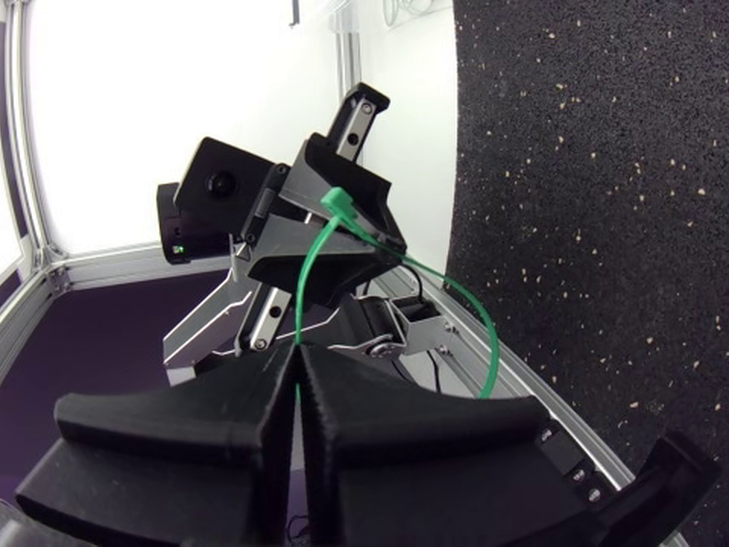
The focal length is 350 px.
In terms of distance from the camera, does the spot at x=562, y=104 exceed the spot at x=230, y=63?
no
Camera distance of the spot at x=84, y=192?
It's about 55.7 centimetres away.
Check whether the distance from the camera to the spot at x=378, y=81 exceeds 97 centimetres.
no
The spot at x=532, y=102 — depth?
28.6 centimetres, roughly.
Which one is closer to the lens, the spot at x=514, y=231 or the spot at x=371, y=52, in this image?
Going with the spot at x=514, y=231.
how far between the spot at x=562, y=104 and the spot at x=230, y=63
They're about 62.6 centimetres apart.
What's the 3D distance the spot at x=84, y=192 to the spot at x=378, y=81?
Estimated: 67.3 centimetres.
